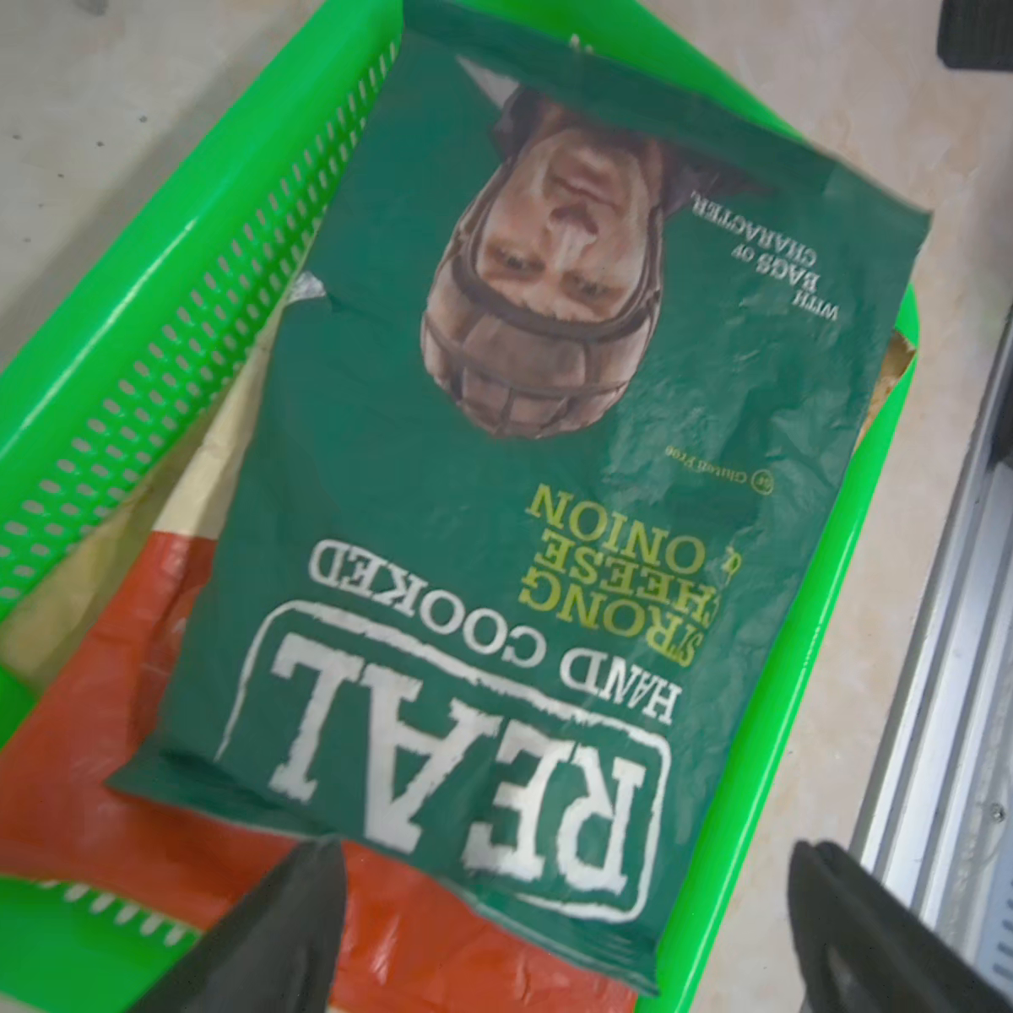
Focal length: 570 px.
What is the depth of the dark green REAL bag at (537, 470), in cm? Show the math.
Actual size ≈ 24.3 cm
Opposite edges: (395, 855), (679, 91)
Size in pixels = √((679 - 395)² + (855 - 91)²) = 815 px
Depth = focal length × actual size / size in pixels = 570 × 24.3 / 815 = 17.0 cm
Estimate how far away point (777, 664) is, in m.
0.206
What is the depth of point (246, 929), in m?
0.070
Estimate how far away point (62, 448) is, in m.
0.165
